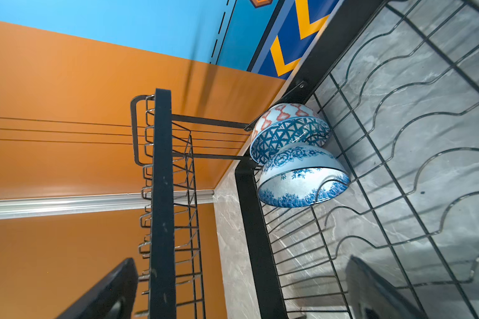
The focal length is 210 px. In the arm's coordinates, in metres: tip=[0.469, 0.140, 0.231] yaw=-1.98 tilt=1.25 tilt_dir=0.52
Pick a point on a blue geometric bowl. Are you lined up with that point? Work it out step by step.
Blue geometric bowl: pixel (289, 135)
Where the gripper would land if lowered straight down: (473, 226)
Gap right in the image ≈ -0.128 m
Gap up in the image ≈ 0.088 m
Image right, in the arm's axes = (cos(yaw), sin(yaw)) = (cos(-1.98), sin(-1.98)) = (-0.398, -0.917)
Image up, in the arm's axes = (-sin(yaw), cos(yaw)) = (0.917, -0.398)
Move = gap right * image right + gap up * image up = -0.128 * (-0.398, -0.917) + 0.088 * (0.917, -0.398) = (0.132, 0.082) m
Goal = tip + move = (0.469, 0.140) + (0.132, 0.082) = (0.601, 0.222) m
Length of the move = sqrt(0.132^2 + 0.082^2) = 0.155 m
Lined up (within 0.02 m)? 0.155 >= 0.02, so no
